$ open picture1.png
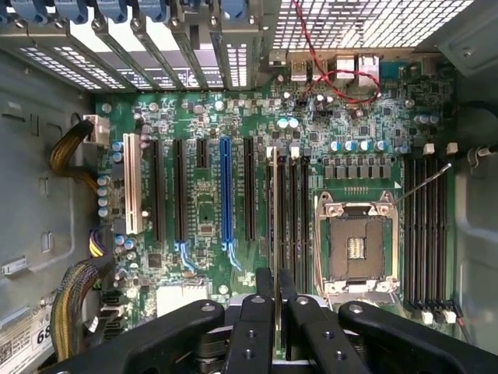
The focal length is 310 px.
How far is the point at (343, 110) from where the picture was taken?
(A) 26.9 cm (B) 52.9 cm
(A) 26.9 cm
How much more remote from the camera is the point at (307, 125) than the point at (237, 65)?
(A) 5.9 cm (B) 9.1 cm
(A) 5.9 cm
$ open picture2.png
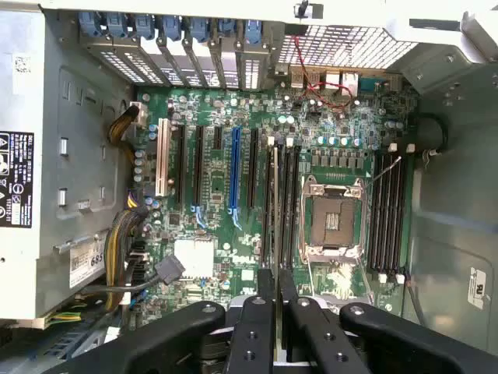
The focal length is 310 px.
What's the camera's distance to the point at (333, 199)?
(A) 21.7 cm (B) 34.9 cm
(B) 34.9 cm
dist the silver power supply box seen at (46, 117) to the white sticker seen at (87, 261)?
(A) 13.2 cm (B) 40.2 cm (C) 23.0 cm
(A) 13.2 cm
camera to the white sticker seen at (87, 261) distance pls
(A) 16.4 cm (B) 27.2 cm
(B) 27.2 cm
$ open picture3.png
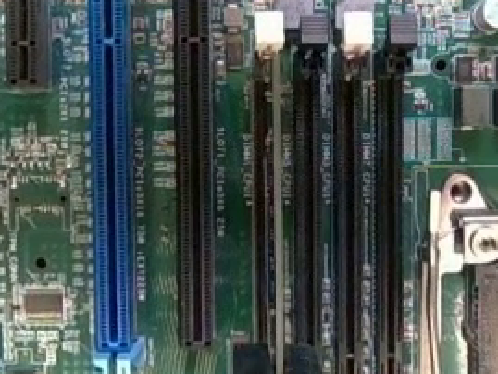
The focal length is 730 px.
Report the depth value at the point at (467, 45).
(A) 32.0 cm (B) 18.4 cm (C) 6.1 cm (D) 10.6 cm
(B) 18.4 cm
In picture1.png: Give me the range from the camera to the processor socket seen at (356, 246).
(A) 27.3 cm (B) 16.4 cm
(A) 27.3 cm
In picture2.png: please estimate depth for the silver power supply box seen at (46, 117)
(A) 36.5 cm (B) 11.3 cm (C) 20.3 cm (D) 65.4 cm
(C) 20.3 cm
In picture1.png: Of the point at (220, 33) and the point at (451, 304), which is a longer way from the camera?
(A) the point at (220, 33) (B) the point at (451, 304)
(B) the point at (451, 304)
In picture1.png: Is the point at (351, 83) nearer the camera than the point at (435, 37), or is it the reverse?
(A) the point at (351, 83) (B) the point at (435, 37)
(B) the point at (435, 37)
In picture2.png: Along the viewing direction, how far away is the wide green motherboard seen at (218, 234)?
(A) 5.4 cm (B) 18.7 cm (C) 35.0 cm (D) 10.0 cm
(C) 35.0 cm
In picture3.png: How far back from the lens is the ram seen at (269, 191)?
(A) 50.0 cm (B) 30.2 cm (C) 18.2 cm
(C) 18.2 cm
